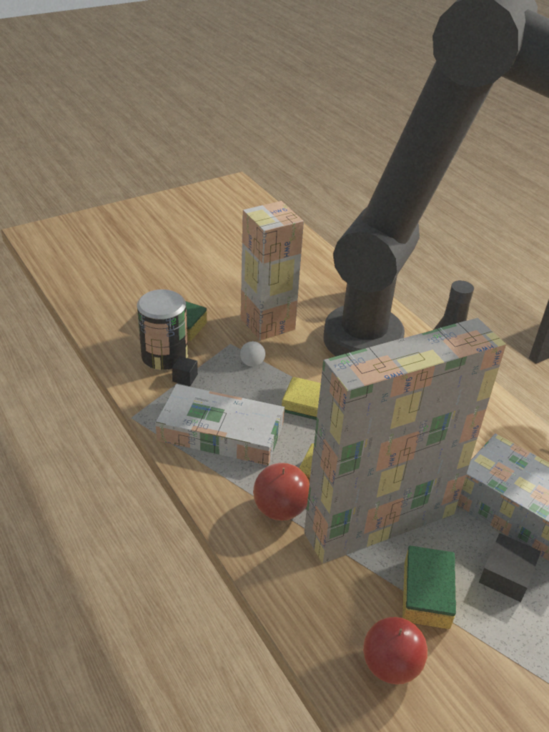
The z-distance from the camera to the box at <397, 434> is 861 mm.
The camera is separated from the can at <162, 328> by 1169 mm.
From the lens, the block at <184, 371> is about 1185 mm away.
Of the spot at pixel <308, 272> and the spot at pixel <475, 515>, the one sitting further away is the spot at pixel <308, 272>.
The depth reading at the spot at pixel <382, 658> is 818 mm.
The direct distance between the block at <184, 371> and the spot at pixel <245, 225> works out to 246 mm.
